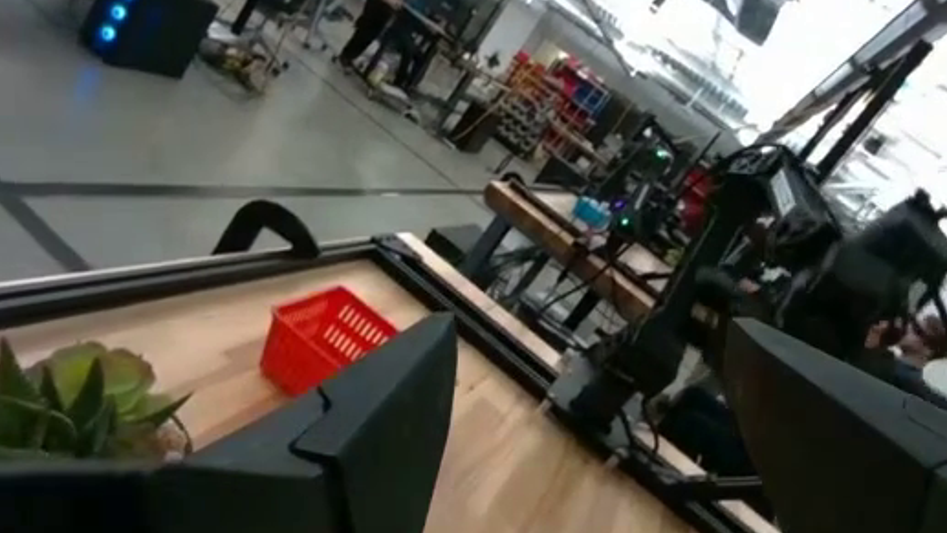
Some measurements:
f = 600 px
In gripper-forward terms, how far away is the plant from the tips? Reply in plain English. Ignoring sideways offset, the plant is ahead of the fingertips along the approach axis by 11.5 cm.
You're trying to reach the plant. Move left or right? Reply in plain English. To grasp the plant, the jaws have to slide left.
